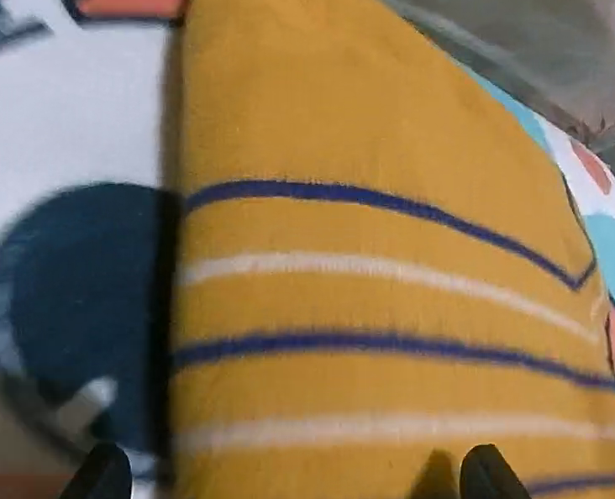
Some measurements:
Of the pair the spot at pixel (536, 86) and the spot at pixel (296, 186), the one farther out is the spot at pixel (536, 86).
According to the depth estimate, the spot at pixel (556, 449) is 15.1 cm from the camera.
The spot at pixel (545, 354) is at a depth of 16.3 cm.
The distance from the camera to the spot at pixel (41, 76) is 15.5 cm.
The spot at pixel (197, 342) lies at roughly 11.8 cm from the camera.
